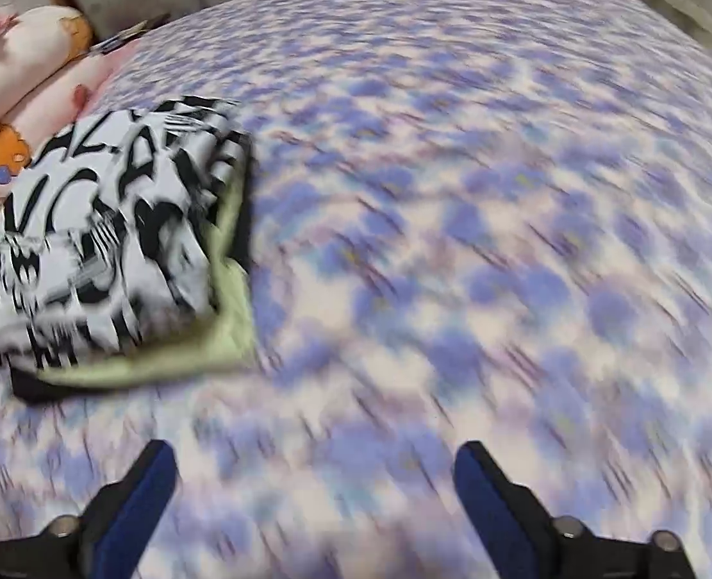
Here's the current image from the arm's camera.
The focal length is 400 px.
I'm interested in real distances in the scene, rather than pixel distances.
(1) how far the spot at x=364, y=159 from the spot at x=333, y=385
Solution: 23 centimetres
(2) distance from camera to the spot at x=130, y=444?
Solution: 25 centimetres
(3) How far does the spot at x=356, y=519 lie from the point of view of this shot?
Solution: 21 centimetres
(4) Estimate the camera's range to the spot at x=186, y=412.
Solution: 26 centimetres
(5) What's the camera's distance to the spot at x=364, y=159?
Solution: 37 centimetres
(6) From the viewpoint of this shot, is the spot at x=333, y=385 under 20 centimetres away?
Solution: No
(7) What depth would a depth sensor at the camera report for the spot at x=512, y=338?
Solution: 26 centimetres
